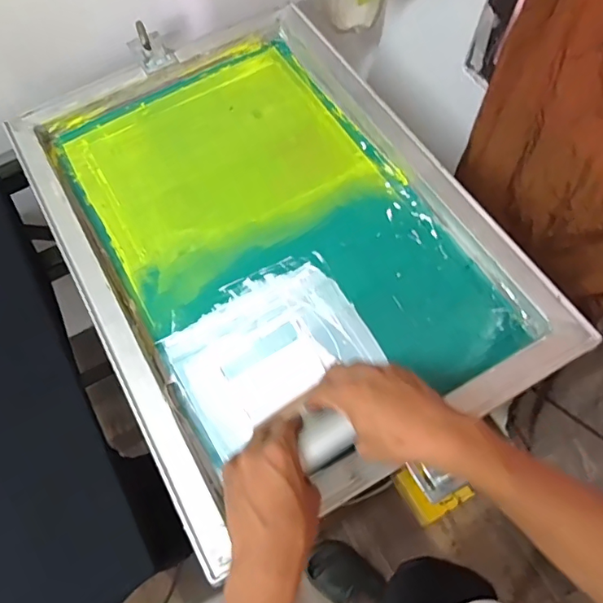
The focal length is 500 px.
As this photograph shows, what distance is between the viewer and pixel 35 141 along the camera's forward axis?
0.70 m

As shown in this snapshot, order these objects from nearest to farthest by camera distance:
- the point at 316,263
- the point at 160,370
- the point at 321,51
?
the point at 160,370 → the point at 316,263 → the point at 321,51

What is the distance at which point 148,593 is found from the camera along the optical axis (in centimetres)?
123.6

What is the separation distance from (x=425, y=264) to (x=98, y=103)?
0.52 meters

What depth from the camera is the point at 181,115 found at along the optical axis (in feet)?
2.38

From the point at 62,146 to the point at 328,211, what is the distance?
0.40 m

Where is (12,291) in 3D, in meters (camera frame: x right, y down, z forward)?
(-0.366, -0.012, 0.626)

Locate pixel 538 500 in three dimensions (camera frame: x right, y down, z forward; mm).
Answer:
(169, 142, 362)

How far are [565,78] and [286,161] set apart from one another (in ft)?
1.29

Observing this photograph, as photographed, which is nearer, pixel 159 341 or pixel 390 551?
pixel 159 341

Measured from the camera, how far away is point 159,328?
0.59 metres

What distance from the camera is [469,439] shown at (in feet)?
1.23

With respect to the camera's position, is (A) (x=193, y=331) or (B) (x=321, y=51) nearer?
(A) (x=193, y=331)

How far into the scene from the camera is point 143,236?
25.46 inches

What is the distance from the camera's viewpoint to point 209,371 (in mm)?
564

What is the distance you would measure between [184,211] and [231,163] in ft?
0.32

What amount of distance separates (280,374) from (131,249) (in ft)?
0.84

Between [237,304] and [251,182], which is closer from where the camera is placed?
[237,304]

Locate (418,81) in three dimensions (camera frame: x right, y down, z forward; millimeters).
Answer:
(231, -435, 1034)

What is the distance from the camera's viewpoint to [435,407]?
39.2 centimetres

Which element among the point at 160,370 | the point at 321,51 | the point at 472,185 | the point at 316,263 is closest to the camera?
the point at 160,370

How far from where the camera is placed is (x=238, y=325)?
589mm

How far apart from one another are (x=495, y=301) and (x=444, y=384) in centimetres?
11.9
